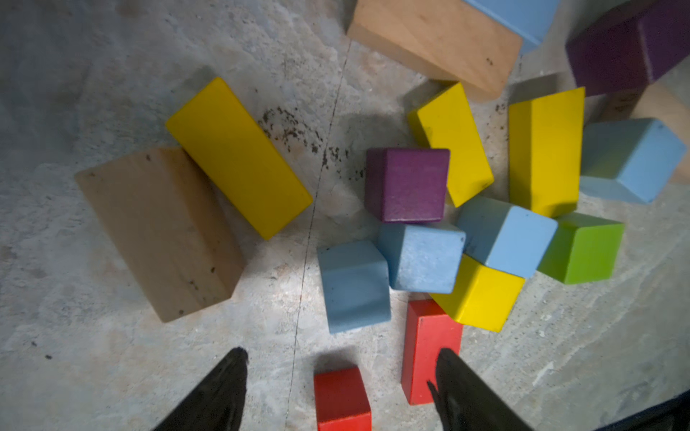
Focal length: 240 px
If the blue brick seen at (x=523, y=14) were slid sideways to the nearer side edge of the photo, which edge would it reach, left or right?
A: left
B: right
B
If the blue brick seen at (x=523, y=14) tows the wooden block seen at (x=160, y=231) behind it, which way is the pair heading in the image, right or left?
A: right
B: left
A
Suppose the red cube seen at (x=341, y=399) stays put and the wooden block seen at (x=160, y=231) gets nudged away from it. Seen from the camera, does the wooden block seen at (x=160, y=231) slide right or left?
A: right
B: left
B
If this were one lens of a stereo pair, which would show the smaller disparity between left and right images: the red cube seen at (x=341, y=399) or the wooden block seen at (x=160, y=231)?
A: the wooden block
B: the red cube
B
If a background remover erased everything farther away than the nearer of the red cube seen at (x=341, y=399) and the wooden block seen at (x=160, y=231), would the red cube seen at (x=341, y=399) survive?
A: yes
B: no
B
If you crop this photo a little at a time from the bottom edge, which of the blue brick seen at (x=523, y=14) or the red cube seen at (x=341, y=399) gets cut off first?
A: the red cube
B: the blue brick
A
